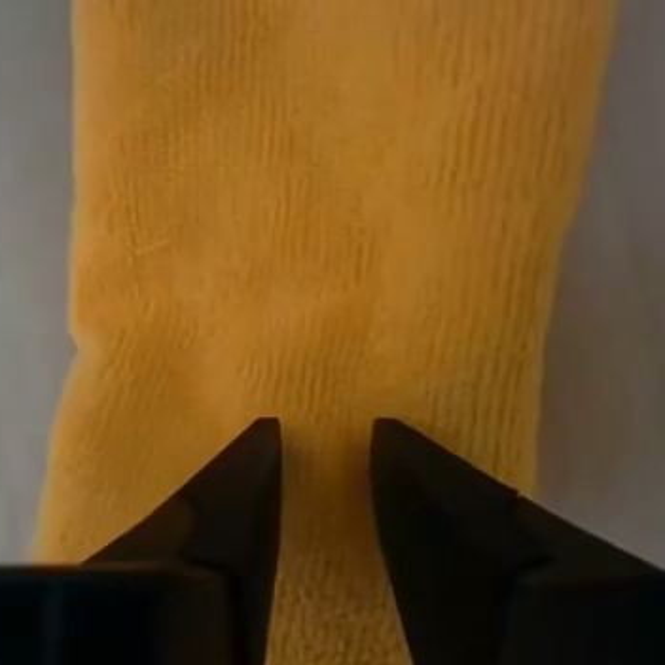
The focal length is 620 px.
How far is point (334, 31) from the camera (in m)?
0.115
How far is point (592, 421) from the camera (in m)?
0.120
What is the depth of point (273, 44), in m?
0.119
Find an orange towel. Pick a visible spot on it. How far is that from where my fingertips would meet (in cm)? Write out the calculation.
Where the fingertips would meet: at (336, 453), depth ~ 11.0 cm
Orange towel: at (336, 143), depth ~ 11.7 cm
Ahead = object depth - fingertip depth = 11.7 - 11.0 = 0.7 cm
Right of the fingertips ~ 0.1 cm
Down from the fingertips ~ -5.8 cm
Distance = sqrt(ahead**2 + right**2 + down**2) = sqrt(0.7**2 + 0.1**2 + (-5.8)**2) = 5.8 cm
